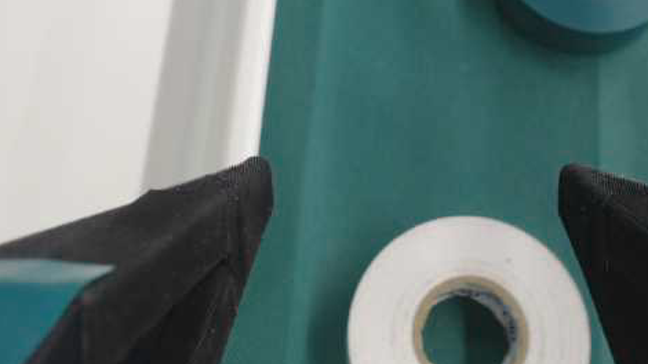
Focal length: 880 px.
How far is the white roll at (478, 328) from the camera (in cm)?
27.5
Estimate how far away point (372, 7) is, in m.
0.327
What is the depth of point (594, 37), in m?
0.318
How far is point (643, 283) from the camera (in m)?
0.129
